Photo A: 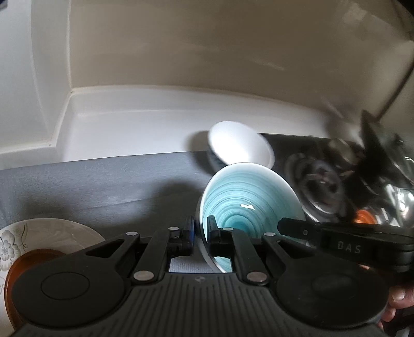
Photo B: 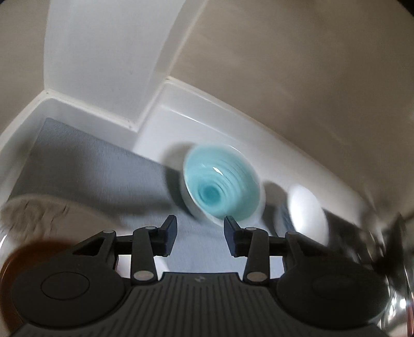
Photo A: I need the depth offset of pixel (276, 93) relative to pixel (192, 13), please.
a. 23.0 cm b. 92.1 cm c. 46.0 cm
a. 23.0 cm

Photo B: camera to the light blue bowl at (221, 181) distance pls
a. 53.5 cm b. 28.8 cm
b. 28.8 cm

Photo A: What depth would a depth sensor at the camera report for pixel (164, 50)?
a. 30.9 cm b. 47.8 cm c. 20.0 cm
a. 30.9 cm

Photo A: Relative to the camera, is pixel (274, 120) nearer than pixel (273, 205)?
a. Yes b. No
b. No

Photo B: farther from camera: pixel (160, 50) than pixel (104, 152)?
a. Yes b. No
b. No

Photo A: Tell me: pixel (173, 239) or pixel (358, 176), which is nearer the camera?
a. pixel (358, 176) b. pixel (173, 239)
b. pixel (173, 239)

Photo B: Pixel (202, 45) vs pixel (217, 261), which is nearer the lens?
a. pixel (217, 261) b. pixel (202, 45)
a. pixel (217, 261)

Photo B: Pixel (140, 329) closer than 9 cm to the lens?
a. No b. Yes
b. Yes

